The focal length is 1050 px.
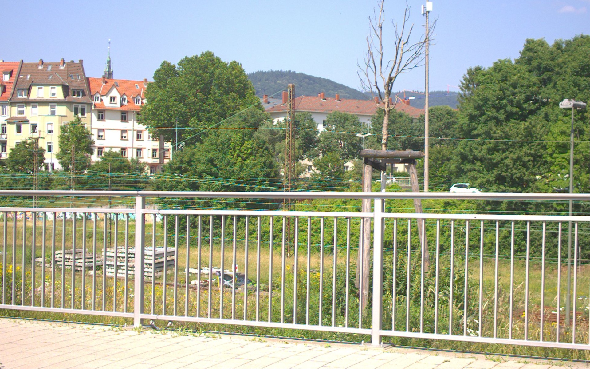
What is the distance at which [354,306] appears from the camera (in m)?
10.7

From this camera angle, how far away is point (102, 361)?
8.63 meters

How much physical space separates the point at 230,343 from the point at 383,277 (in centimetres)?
229

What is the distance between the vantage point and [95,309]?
11.0m

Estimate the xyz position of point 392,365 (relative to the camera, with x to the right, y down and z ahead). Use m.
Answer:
(0.78, 1.45, 8.29)

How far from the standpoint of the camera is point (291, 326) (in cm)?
956

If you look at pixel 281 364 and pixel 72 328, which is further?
pixel 72 328

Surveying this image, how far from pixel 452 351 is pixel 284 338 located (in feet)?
5.18

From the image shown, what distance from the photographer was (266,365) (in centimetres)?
832

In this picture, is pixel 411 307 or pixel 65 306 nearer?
pixel 411 307

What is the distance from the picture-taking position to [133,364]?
8.47 metres

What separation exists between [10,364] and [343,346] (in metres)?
2.82

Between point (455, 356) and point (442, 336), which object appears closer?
point (455, 356)

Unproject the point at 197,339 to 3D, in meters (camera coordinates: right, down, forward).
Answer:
(-0.87, 1.44, 9.63)

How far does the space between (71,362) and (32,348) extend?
76 centimetres

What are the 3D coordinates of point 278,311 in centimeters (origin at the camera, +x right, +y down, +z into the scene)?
(-16, 140, 1132)

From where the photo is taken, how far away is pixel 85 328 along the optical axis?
10314 millimetres

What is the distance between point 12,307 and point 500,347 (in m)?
5.10

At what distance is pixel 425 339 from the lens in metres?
8.73

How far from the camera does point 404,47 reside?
10538 mm

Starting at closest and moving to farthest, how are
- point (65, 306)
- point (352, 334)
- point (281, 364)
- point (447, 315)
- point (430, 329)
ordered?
1. point (281, 364)
2. point (352, 334)
3. point (430, 329)
4. point (447, 315)
5. point (65, 306)

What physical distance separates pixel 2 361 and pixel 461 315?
433 centimetres

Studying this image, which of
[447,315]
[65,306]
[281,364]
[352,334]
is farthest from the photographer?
[65,306]
